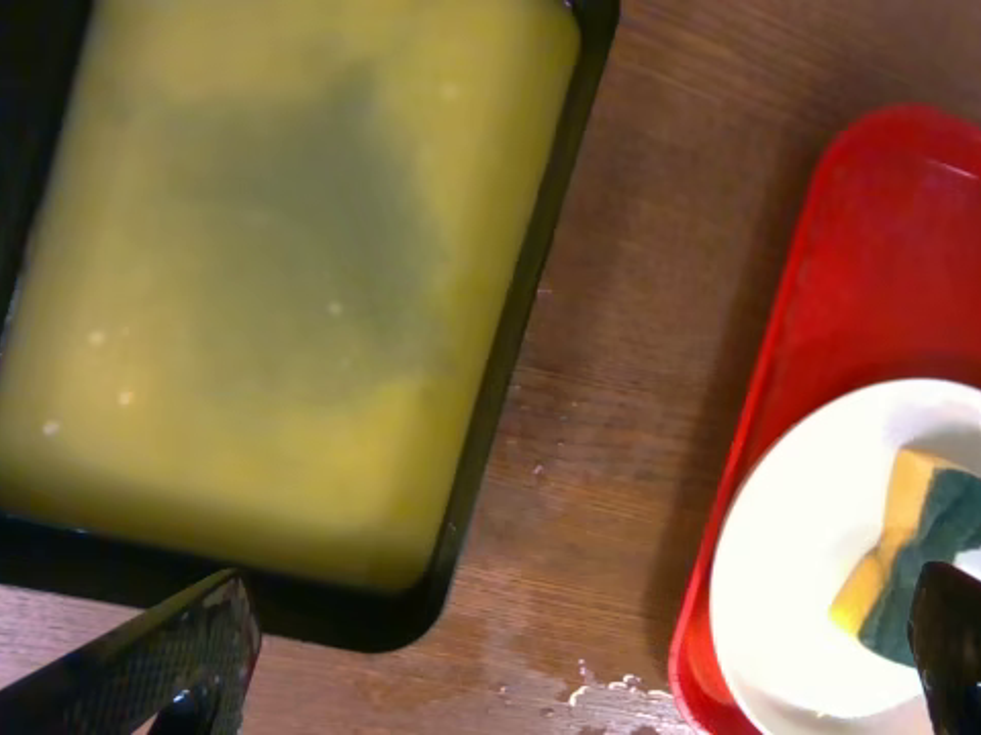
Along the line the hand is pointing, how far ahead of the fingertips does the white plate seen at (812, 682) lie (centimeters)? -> 14.7 cm
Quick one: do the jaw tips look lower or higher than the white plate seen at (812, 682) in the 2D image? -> higher
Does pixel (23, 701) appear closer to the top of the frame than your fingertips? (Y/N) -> N
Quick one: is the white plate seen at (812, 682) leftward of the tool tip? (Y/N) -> N
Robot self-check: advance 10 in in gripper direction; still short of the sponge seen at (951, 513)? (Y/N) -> N
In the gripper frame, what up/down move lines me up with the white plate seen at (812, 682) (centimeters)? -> 20.2 cm down
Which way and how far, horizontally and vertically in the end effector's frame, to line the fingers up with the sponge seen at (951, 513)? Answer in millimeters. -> 163 mm to the right and 116 mm down
